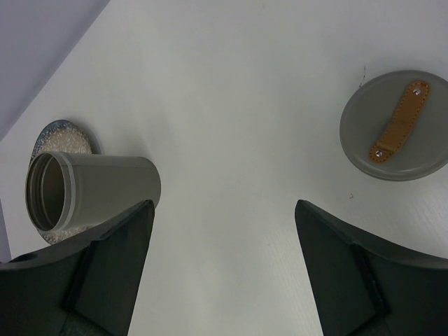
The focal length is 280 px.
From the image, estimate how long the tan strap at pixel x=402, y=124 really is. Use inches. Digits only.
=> 3.2
